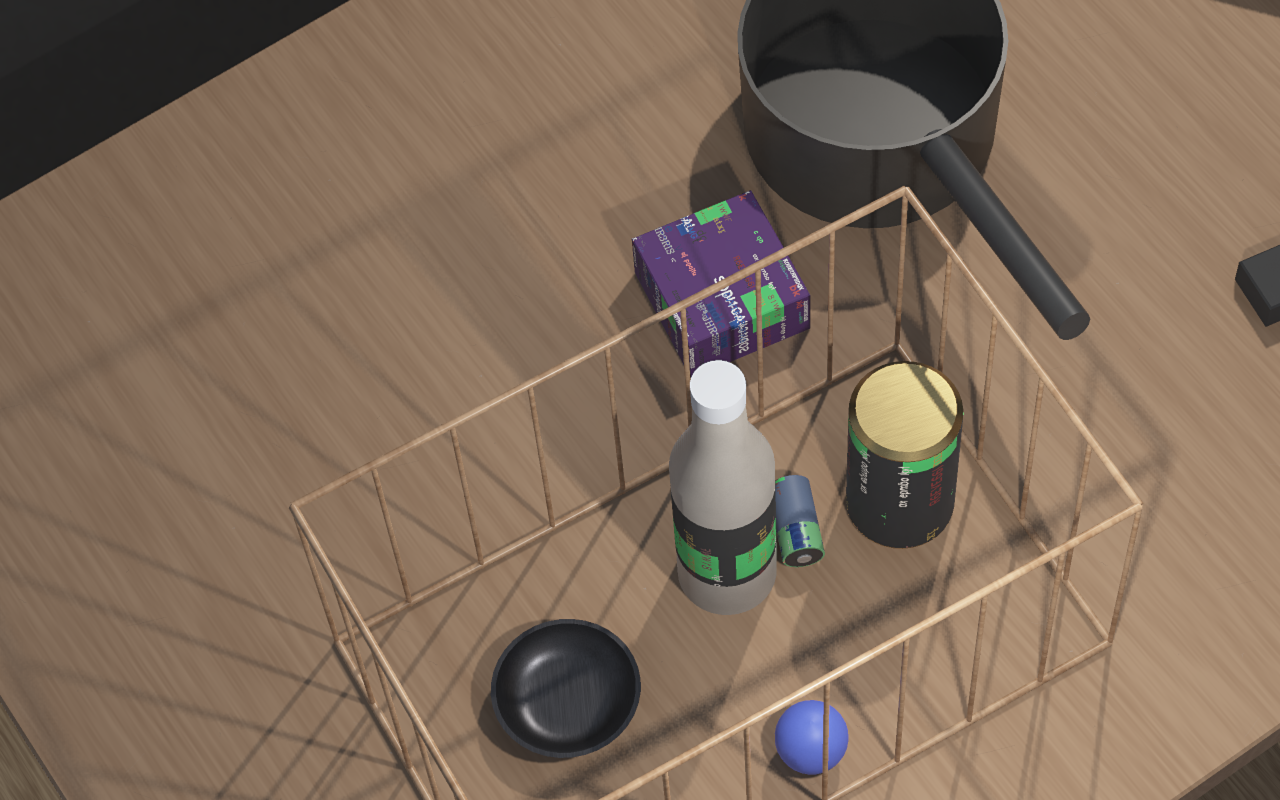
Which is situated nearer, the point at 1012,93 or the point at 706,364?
the point at 706,364

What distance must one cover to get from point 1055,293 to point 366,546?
44.5 centimetres

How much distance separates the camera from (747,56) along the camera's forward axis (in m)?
1.92

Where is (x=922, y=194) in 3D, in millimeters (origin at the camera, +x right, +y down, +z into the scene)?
(179, -130, 1893)

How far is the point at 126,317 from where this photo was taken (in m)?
1.91

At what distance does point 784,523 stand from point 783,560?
0.02m

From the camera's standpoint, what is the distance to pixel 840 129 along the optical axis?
195.2cm

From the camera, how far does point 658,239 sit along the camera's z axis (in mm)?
1873

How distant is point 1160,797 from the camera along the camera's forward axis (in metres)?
1.72

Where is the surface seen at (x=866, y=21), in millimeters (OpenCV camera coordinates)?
(151, -253, 1993)

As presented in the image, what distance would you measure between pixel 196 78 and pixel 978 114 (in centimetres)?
67.6

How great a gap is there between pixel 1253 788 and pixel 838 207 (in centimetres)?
95.5

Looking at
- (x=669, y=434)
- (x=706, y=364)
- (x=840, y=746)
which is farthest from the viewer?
(x=669, y=434)

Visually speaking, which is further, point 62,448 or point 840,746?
point 62,448

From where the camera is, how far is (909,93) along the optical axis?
196.3 centimetres

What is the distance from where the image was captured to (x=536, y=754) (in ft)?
5.76

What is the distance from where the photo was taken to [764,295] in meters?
1.85
